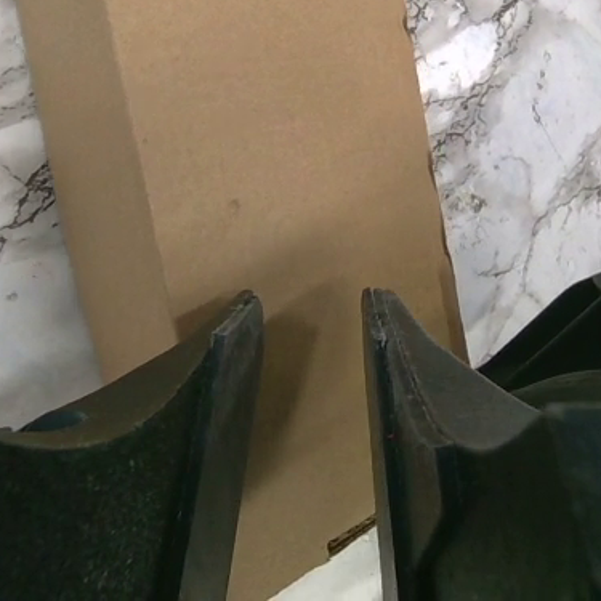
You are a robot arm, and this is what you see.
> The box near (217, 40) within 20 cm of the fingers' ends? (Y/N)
Y
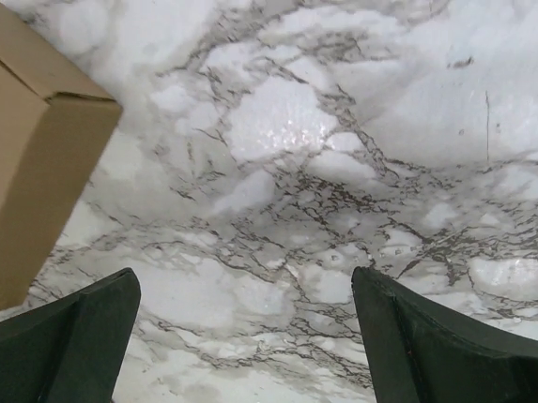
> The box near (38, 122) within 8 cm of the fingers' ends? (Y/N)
N
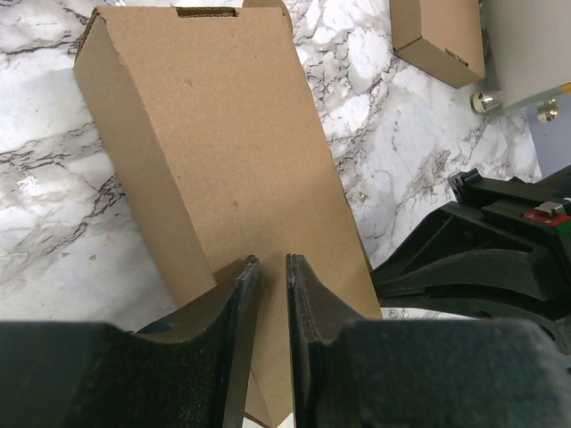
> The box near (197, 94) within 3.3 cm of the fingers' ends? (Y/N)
N
